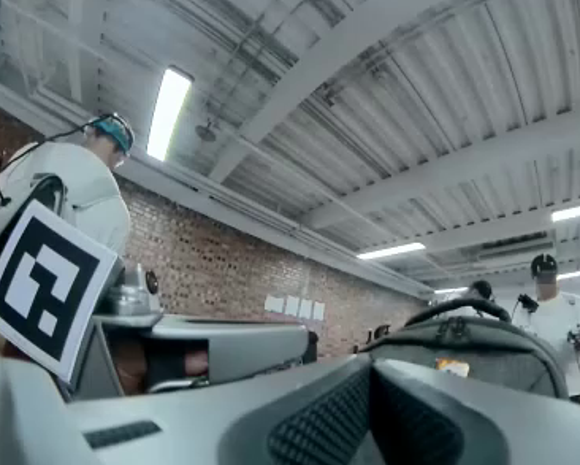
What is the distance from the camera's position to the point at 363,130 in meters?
2.258

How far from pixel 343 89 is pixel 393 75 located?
0.461m

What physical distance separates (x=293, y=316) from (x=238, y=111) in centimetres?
330.6

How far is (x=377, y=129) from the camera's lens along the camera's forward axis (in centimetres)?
217.6

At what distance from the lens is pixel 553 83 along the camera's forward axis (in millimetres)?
969

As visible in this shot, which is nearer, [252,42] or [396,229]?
[252,42]

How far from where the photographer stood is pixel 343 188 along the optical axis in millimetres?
3285

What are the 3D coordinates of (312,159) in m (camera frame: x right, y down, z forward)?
(0.254, -0.897, 2.911)

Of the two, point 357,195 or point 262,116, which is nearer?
point 262,116

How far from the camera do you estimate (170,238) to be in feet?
11.377

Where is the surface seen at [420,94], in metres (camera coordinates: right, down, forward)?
(1.031, -1.206, 1.660)

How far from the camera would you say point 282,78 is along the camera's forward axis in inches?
72.28

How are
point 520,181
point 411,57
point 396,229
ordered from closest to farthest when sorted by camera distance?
point 411,57, point 520,181, point 396,229

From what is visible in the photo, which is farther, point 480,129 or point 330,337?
point 330,337

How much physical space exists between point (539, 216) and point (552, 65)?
2.442 metres

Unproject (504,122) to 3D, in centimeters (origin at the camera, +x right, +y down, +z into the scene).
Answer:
(189.8, -107.3, 151.0)

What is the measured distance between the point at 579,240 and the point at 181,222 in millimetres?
6972

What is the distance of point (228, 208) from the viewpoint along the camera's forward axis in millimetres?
3901

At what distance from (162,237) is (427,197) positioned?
3.744 meters

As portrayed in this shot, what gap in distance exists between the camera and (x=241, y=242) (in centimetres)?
404.1

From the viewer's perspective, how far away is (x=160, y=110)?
186.4 centimetres

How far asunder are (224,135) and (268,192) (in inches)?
49.43

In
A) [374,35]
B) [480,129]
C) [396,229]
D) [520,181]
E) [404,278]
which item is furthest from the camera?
[404,278]
